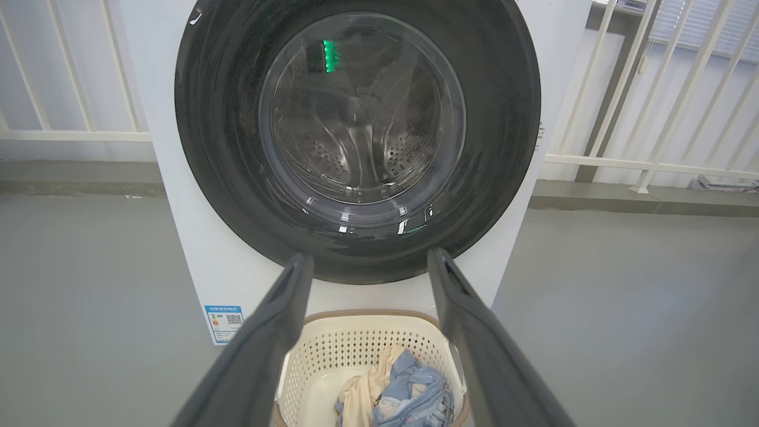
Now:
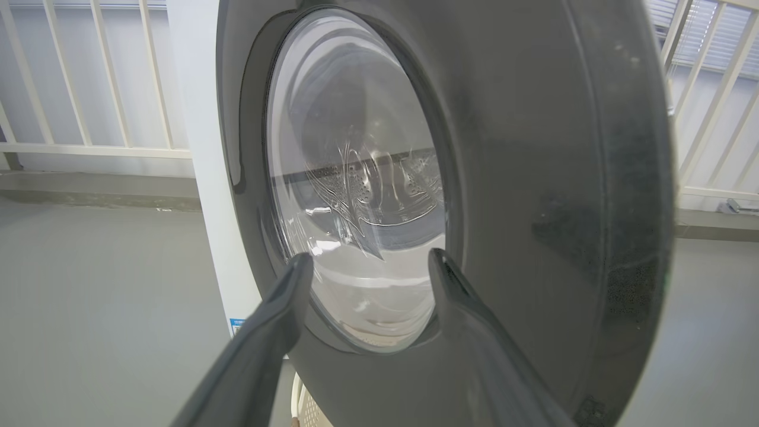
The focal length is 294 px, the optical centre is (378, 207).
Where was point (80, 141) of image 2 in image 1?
[38, 126]
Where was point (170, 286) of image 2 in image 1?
[142, 276]
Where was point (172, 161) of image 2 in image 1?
[139, 145]
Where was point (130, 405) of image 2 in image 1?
[103, 399]
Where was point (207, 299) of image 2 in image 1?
[181, 287]
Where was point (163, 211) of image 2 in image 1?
[133, 198]
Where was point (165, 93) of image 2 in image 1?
[127, 72]
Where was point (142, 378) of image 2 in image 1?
[114, 371]
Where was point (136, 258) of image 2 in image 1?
[105, 248]
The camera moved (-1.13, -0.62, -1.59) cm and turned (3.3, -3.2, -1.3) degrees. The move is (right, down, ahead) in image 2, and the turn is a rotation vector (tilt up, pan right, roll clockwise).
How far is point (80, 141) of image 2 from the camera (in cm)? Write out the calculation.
Same point in image 1: (38, 126)
Lens distortion: too large to triangulate
Estimated depth ≈ 113.5 cm
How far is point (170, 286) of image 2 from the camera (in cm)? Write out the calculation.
Same point in image 1: (142, 276)
Lens distortion: small
Without the rotation = (142, 276) rotated by (-3.3, 3.2, 1.3) degrees = (163, 286)
Shift in x = 163 - 170 = -7 px, too small to triangulate
Estimated depth ≈ 77.9 cm
